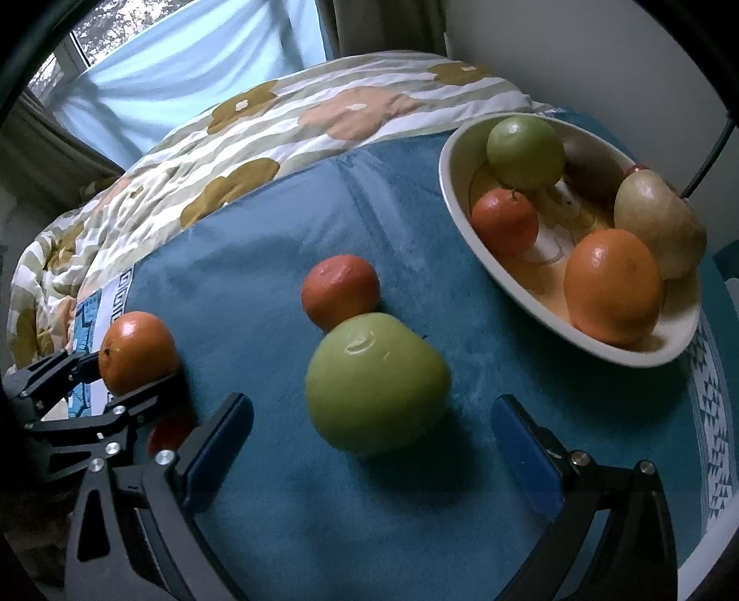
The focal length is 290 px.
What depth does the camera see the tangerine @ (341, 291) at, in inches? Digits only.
4.8

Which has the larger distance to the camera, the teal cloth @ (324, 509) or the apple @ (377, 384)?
teal cloth

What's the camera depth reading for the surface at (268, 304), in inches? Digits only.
6.3

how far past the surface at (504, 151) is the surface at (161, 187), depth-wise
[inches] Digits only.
18.1

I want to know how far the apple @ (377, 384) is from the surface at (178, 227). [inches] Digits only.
25.4

